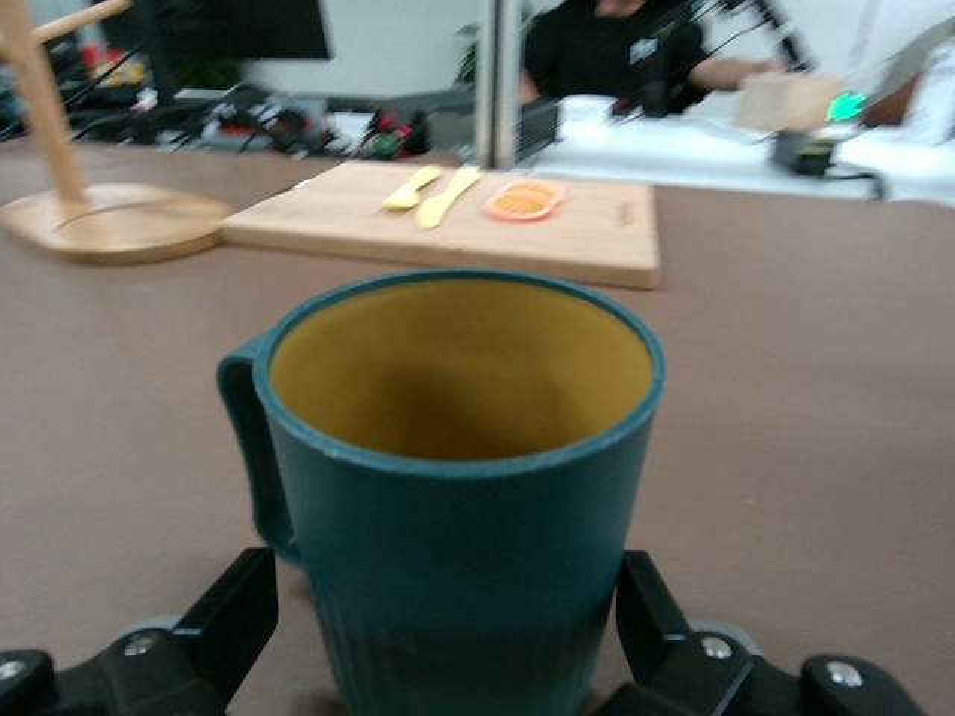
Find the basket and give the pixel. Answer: Not found.
